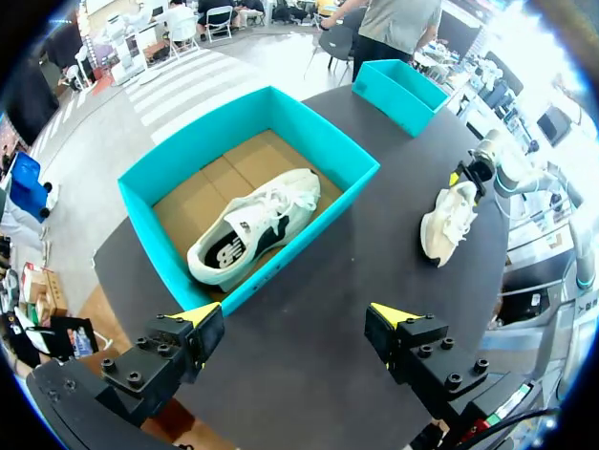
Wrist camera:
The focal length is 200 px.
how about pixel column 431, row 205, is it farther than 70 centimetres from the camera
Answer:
No.
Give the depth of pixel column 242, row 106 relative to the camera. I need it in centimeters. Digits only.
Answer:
36.7
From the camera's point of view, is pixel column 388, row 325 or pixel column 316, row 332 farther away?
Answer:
pixel column 316, row 332
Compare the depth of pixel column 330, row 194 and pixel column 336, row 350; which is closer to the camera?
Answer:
pixel column 336, row 350
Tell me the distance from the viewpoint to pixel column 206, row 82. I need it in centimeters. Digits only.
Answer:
171.7
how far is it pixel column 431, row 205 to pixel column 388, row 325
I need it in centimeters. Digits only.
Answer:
54.8
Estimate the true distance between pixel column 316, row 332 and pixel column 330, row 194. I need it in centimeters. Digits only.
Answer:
29.2
